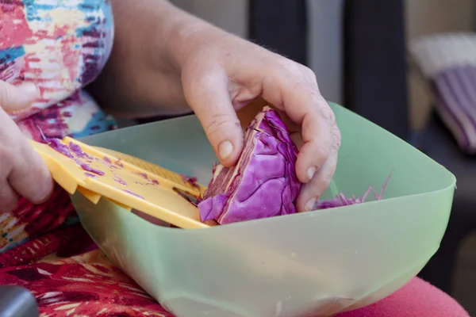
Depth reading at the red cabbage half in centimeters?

Along the camera's viewing axis, the red cabbage half is 66 cm out.

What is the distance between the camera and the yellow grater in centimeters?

Looking through the camera, the yellow grater is about 65 cm away.

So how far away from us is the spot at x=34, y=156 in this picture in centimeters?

Seen from the camera, the spot at x=34, y=156 lies at a depth of 61 cm.

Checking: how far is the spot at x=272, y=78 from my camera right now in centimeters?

Measured from the camera, the spot at x=272, y=78 is 73 cm away.

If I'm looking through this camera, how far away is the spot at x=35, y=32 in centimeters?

Along the camera's viewing axis, the spot at x=35, y=32 is 73 cm out.

